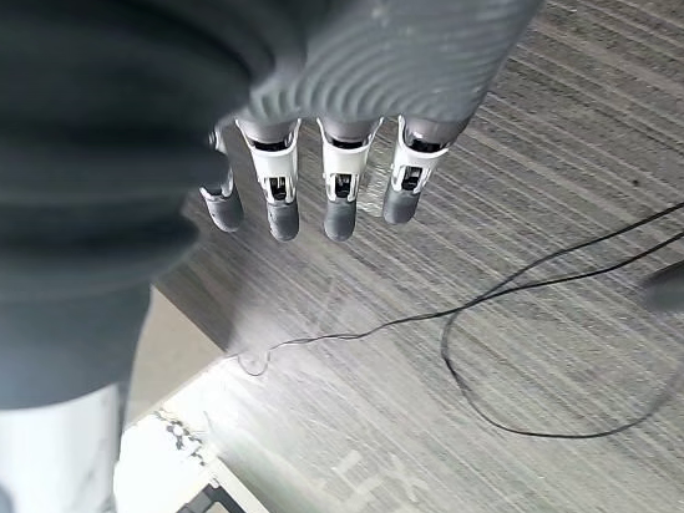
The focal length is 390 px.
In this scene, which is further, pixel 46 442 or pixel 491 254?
pixel 491 254

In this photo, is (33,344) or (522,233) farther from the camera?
(522,233)

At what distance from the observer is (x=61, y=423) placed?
0.06 metres

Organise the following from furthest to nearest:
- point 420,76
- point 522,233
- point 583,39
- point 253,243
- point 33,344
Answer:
point 253,243
point 522,233
point 583,39
point 420,76
point 33,344

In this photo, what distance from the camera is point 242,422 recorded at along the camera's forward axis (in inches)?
74.74

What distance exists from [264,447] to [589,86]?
1.88 meters

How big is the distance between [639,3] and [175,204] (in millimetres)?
653

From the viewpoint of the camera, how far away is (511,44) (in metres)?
0.09

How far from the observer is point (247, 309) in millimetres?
1352

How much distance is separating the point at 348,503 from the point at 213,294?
1.02m

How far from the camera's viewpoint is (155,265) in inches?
2.47

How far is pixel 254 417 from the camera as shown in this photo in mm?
1767

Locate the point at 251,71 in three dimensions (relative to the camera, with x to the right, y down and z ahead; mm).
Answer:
(-16, -31, 69)

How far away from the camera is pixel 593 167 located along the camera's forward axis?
0.61 m

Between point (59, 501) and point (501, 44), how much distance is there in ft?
0.39

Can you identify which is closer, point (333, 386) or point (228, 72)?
point (228, 72)

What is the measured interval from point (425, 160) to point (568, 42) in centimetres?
54.4

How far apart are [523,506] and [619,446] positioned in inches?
13.06

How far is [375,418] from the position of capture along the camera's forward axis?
3.852 ft

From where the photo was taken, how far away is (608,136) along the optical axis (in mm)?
586

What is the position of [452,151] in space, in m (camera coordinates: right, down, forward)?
(0.186, -0.177, 0.708)

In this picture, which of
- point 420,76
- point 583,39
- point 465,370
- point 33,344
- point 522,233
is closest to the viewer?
point 33,344

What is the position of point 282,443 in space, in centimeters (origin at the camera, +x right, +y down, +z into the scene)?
(-27.1, 85.1, 170.0)
